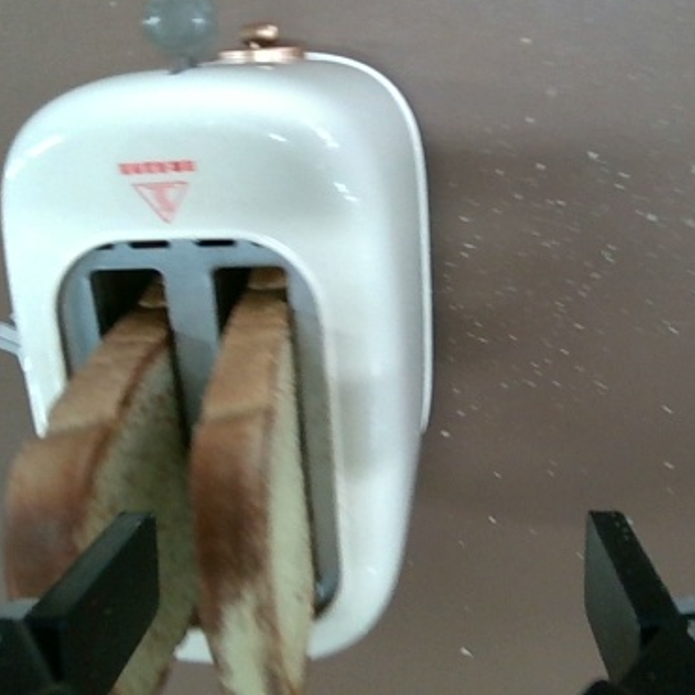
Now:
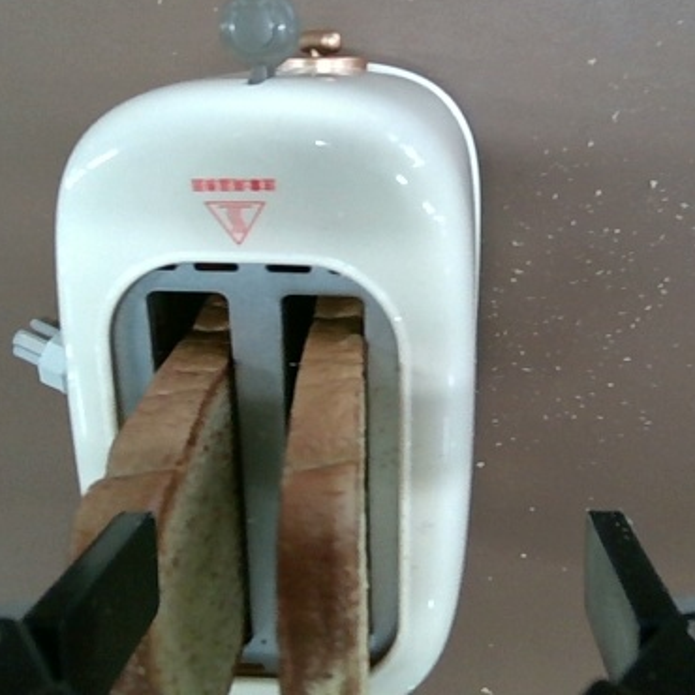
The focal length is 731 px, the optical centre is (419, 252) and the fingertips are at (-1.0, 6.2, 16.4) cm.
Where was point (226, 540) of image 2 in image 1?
[174, 497]
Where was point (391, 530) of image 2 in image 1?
[327, 484]
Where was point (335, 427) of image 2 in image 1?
[249, 381]
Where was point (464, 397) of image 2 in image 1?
[395, 359]
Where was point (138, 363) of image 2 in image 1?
[86, 338]
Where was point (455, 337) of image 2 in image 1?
[378, 302]
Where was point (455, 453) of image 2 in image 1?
[387, 412]
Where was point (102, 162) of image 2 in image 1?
[38, 152]
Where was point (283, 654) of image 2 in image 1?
[203, 583]
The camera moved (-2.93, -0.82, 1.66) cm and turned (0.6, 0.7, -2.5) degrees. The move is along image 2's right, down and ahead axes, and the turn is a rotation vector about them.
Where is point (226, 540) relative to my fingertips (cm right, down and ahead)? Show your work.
In image 1: (174, 497)
Lens distortion: small
With the camera's turn undone = (174, 497) rotated by (-0.6, -0.7, 2.5) degrees = (152, 495)
Shift in x = 152 - 226 = -74 px
Pixels from centre = 152 - 419 = -267 px
Depth = (focal length * move right - pixels from centre * move ahead) / shift = (731 * (-2.93) - (-267) * 1.66) / (-74) = (-2141.83 - (-443.22)) / (-74) = -1698.61 / (-74) = 23.0 cm
Right of the camera = (x - centre x) * depth / focal length = (226 - 419) * 23.0 / 731 = -6.1 cm
Down from the camera = (y - centre y) * depth / focal length = (540 - 252) * 23.0 / 731 = 9.1 cm
Offset = (right, down, depth) - fingertips = (-6.1, 9.1, 23.0) - (-1.0, 6.2, 16.4) = (-5.1, 2.9, 6.6) cm
If I closed now, would that point be between the fingertips? no
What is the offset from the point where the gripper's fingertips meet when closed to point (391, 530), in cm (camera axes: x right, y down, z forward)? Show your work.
In image 1: (327, 484)
Lens distortion: small
With the camera's turn undone = (327, 484) rotated by (-0.6, -0.7, 2.5) degrees = (307, 488)
Shift in x = 307 - 391 = -84 px
Pixels from centre = 307 - 419 = -112 px
Depth = (focal length * move right - pixels from centre * move ahead) / shift = (731 * (-2.93) - (-112) * 1.66) / (-84) = (-2141.83 - (-185.92)) / (-84) = -1955.91 / (-84) = 23.3 cm
Right of the camera = (x - centre x) * depth / focal length = (391 - 419) * 23.3 / 731 = -0.9 cm
Down from the camera = (y - centre y) * depth / focal length = (530 - 252) * 23.3 / 731 = 8.9 cm
Offset = (right, down, depth) - fingertips = (-0.9, 8.9, 23.3) - (-1.0, 6.2, 16.4) = (0.1, 2.7, 6.9) cm
If I closed now, would that point be between the fingertips? no
